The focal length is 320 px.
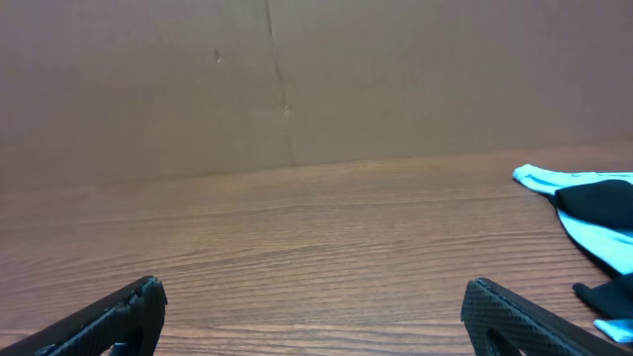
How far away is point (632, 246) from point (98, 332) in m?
0.434

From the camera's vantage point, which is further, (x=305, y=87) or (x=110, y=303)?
(x=305, y=87)

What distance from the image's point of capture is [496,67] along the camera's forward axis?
0.543 meters

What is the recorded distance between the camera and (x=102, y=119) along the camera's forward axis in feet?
2.046

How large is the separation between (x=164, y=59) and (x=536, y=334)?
0.636 meters

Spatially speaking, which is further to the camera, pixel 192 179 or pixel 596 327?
pixel 192 179

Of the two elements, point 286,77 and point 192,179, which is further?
point 192,179

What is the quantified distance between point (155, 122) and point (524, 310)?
668 mm

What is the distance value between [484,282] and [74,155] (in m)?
0.798

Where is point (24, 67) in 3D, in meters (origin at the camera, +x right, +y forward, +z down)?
(-0.533, 0.585, -0.201)

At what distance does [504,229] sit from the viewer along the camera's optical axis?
39.2 cm

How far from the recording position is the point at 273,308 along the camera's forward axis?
0.329 m

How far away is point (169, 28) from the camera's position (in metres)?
0.541

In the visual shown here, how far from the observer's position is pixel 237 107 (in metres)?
0.599

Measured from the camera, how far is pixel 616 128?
1.896 feet

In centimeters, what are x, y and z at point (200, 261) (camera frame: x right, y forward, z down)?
(-14.6, 41.3, 10.9)

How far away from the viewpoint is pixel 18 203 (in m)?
0.669

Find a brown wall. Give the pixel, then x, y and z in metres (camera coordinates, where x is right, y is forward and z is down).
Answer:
(298,79), at (-0.027, 0.570, -0.172)
